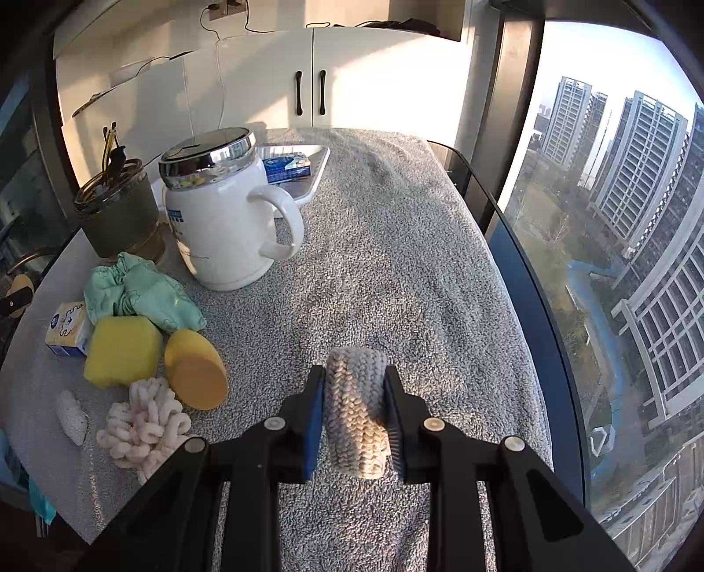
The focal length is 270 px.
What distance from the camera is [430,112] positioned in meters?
0.564

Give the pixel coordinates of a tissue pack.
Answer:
[66, 328]

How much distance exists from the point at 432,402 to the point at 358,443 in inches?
3.32

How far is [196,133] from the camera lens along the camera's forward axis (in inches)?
23.65

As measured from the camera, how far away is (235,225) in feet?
0.574

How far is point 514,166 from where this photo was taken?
1.870 feet

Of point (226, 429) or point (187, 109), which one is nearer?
point (226, 429)

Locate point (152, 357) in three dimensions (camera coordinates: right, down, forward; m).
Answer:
(-0.147, 0.038, 0.156)

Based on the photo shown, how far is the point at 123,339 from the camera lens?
0.147m

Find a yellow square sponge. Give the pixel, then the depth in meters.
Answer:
(122, 351), 0.143 meters

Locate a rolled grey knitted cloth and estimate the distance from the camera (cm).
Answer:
(357, 418), 10.1 cm

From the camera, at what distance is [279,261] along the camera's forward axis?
0.788ft

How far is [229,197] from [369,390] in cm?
15.1

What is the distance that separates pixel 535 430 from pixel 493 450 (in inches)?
5.07

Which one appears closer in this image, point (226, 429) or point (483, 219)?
point (226, 429)

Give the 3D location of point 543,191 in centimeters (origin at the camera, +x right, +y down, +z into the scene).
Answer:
(60.9, -36.5, 64.9)

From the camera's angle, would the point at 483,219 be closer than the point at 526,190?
Yes

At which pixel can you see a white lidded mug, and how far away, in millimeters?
[220,220], 165 millimeters

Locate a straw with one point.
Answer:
[110,139]

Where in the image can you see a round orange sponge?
(196, 370)

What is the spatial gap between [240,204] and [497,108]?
0.671m

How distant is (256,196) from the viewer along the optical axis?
169 millimetres

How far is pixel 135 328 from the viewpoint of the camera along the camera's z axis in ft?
0.505
